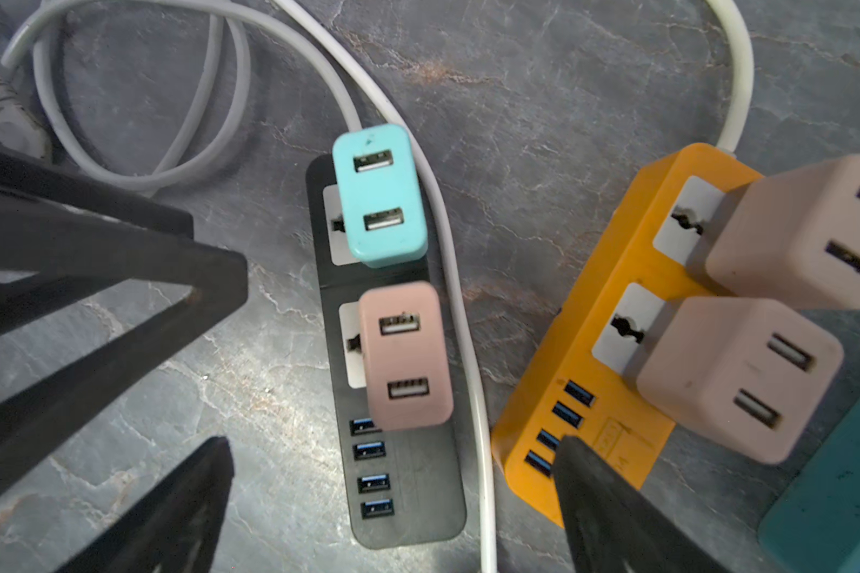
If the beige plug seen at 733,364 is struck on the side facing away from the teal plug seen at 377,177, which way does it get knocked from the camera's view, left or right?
left

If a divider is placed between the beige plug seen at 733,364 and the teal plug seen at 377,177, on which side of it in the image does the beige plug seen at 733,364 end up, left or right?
right

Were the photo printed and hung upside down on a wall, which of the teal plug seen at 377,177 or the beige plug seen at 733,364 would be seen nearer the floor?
the teal plug

